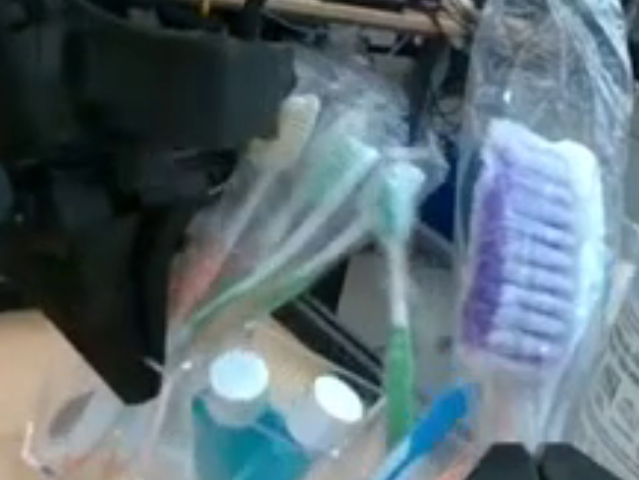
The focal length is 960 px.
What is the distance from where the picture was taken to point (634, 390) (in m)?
0.28

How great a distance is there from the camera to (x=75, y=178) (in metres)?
0.33

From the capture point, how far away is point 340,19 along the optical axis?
241.3cm

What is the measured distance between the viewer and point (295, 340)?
1.979 feet

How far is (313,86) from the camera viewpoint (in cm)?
34.5

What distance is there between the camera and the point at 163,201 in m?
0.34

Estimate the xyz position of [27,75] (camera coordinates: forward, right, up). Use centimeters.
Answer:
(32.0, -9.1, 5.1)

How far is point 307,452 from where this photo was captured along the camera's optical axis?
0.37 meters

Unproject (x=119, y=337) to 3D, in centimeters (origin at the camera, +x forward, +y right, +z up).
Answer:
(35.1, -7.1, -3.6)

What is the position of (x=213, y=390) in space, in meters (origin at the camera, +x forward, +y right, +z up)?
(0.380, -0.041, -0.060)

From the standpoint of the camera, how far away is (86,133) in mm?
324

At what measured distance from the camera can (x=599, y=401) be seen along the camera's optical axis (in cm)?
30.0
